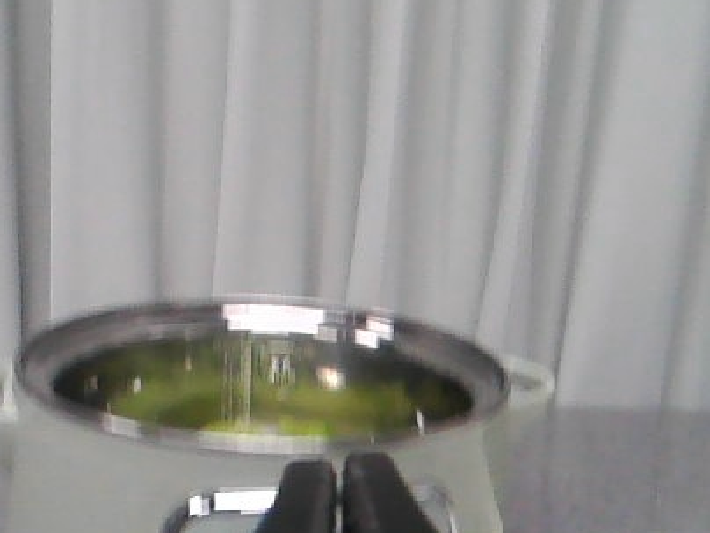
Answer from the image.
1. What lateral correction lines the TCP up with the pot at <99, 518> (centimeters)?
left 8.4
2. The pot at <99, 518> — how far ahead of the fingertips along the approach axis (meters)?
0.174
